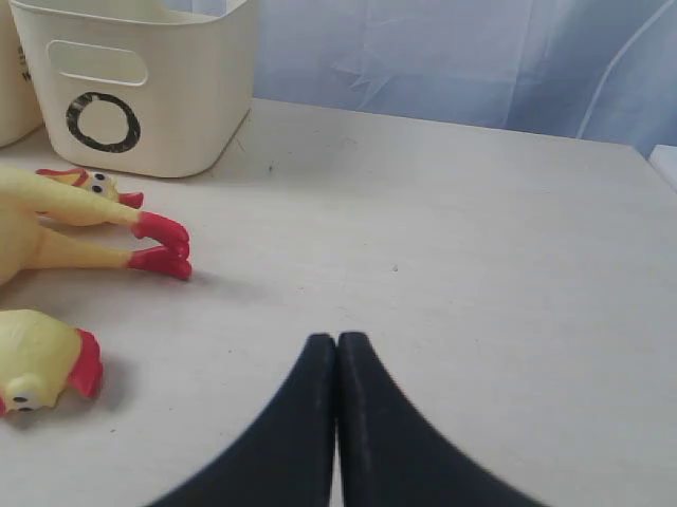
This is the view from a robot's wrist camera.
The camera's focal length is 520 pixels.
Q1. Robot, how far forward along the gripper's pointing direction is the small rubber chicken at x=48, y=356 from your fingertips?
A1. ~0.137 metres

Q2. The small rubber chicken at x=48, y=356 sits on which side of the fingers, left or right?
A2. Left

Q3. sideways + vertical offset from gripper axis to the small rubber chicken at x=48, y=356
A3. Left: 0.150 metres, down: 0.087 metres

